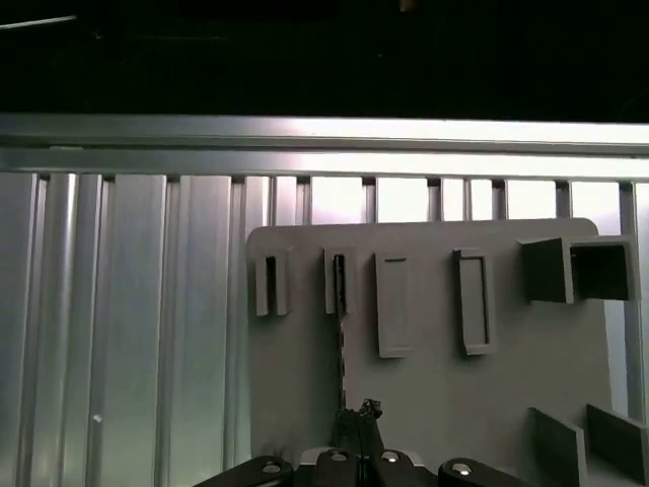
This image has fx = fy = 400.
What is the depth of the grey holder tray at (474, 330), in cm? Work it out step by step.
True size ≈ 20.8 cm
Edge pixels: (251, 359), (606, 351)
Apparent size = √((606 - 251)² + (359 - 351)²) = 355 px
Distance from the camera = focal length · true size / apparent size = 400 · 20.8 / 355 = 23.4 cm
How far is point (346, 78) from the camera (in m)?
1.001
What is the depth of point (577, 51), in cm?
102.8
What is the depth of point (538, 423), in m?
0.223
